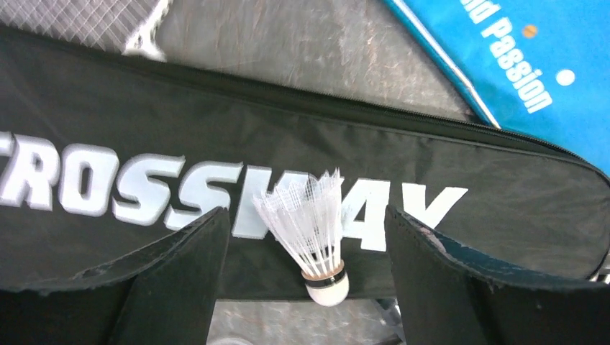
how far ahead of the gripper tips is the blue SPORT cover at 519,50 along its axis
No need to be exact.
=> About 12 cm.
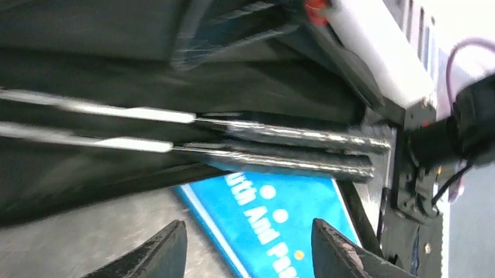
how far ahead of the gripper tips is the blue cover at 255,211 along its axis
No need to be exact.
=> About 9 cm.
